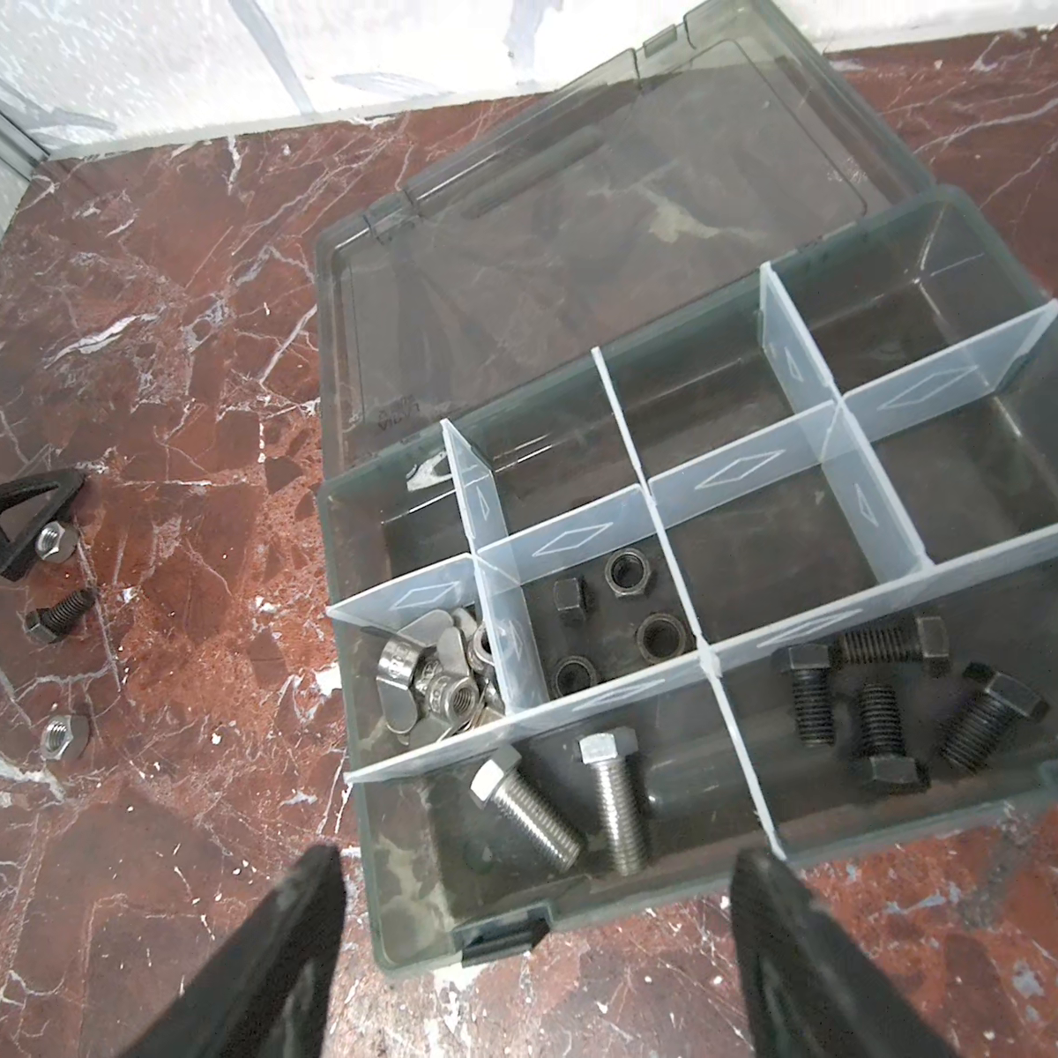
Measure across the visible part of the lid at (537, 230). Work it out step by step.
True size ≈ 31.6 cm
Edge pixels: (320, 337), (844, 81)
Apparent size = sqrt((844 - 320)^2 + (337 - 81)^2) = 583 px
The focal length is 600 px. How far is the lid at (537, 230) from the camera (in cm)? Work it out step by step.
Distance = focal length * true size / apparent size = 600 * 31.6 / 583 = 32.5 cm
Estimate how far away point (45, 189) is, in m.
0.598
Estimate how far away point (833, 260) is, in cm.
24.8
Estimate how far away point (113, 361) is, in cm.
46.8
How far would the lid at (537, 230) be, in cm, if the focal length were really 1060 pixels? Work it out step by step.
Distance = focal length * true size / apparent size = 1060 * 31.6 / 583 = 57.5 cm
